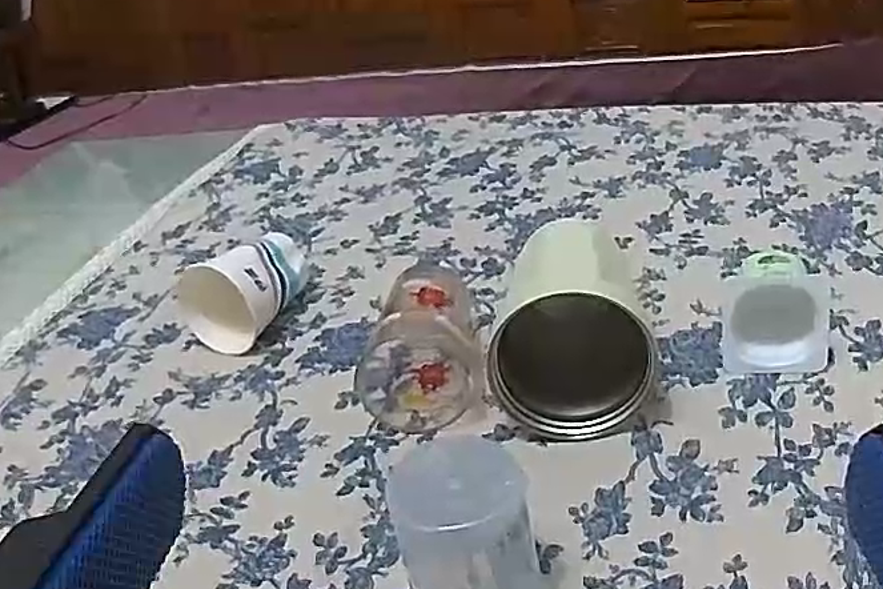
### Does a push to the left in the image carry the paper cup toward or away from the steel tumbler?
Away from

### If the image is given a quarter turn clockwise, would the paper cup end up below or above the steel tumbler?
Above

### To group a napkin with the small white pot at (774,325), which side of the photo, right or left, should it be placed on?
Right

